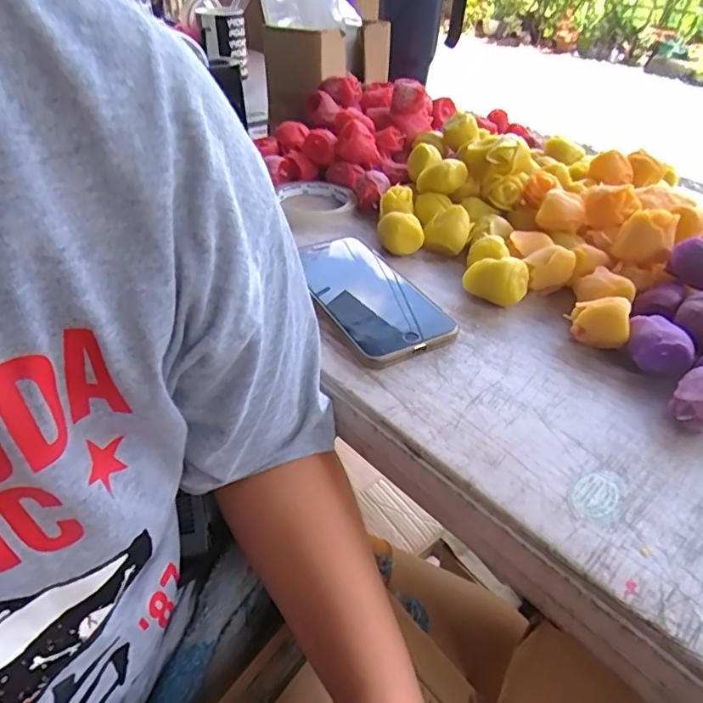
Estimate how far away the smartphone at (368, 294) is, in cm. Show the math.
Edges: (302, 247), (421, 352)
Physical span across the view ≈ 12.7 cm
Span in pixels = √((421 - 302)² + (352 - 247)²) = 159 px
Focal length ≈ 530 px
Distance = focal length · physical span / span in pixels = 530 · 12.7 / 159 = 42.3 cm
